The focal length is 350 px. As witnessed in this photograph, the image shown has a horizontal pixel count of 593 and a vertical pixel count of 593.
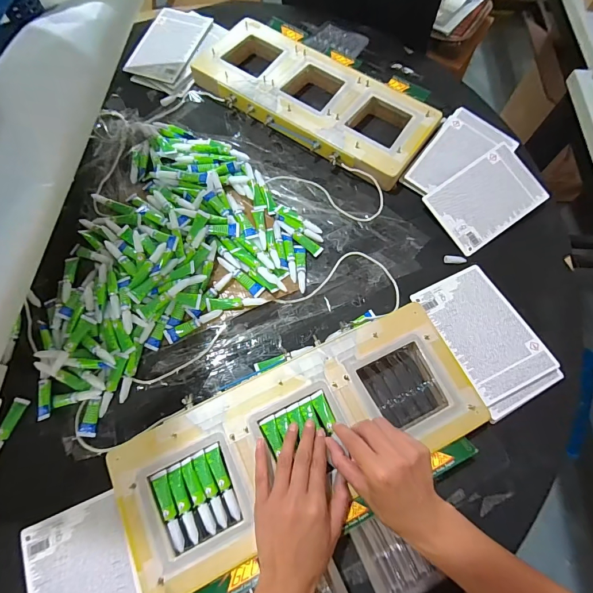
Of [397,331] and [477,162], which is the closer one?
[397,331]

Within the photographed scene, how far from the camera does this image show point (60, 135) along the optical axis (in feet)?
1.301

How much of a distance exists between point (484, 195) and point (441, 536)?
0.468 meters

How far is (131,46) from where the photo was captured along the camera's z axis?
26.28 inches

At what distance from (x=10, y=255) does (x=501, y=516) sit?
2.035 ft

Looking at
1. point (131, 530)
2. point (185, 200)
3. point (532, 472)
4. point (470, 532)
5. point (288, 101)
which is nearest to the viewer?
point (470, 532)

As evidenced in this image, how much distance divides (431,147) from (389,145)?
7.6 cm

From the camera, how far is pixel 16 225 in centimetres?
36.2

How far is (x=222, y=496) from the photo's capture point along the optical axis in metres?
0.387

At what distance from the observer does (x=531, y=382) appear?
1.446 ft

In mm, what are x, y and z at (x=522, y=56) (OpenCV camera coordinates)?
(1124, -1196, 1725)

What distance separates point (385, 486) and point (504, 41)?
7.546 feet

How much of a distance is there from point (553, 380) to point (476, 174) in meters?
0.321

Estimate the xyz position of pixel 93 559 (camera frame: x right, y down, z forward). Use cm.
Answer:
(-23.0, 29.8, 39.2)

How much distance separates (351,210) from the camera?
0.556 m

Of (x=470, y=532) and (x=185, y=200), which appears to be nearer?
(x=470, y=532)

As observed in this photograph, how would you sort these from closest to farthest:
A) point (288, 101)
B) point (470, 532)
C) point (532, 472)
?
point (470, 532) → point (532, 472) → point (288, 101)

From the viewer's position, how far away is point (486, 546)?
12.76 inches

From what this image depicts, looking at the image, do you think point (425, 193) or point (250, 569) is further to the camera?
point (425, 193)

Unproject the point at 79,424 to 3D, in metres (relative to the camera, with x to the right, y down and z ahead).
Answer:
(-0.275, 0.162, 0.438)

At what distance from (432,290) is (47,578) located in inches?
23.03

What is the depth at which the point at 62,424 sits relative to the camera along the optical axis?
441mm

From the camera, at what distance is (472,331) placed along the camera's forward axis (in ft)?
1.540
